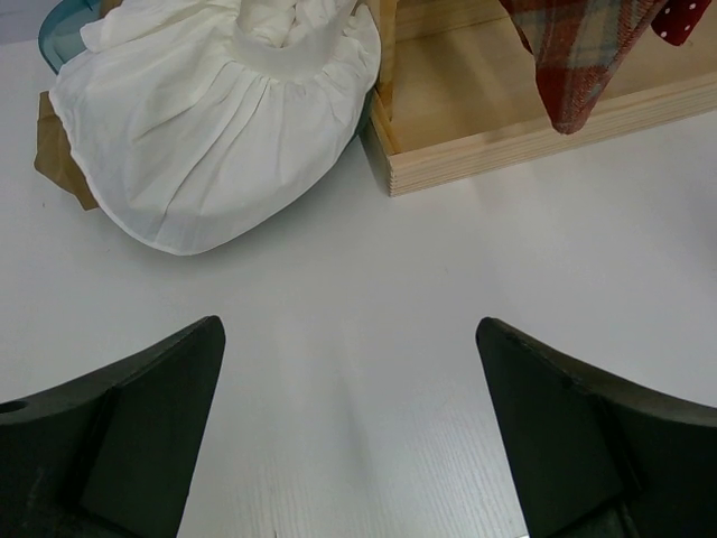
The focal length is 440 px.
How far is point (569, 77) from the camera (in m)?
0.296
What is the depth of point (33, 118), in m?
0.532
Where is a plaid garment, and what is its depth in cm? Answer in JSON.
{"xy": [578, 39], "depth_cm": 27.9}
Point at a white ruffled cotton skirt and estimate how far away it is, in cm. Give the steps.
Pixel: (205, 111)
Opposite edges: (64, 127), (355, 127)
Apparent span = 355 - 64 = 291 px
Real span ≈ 23.9 cm
Distance from the camera = focal length · real span / apparent span = 440 · 23.9 / 291 = 36.1 cm
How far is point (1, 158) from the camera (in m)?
0.507
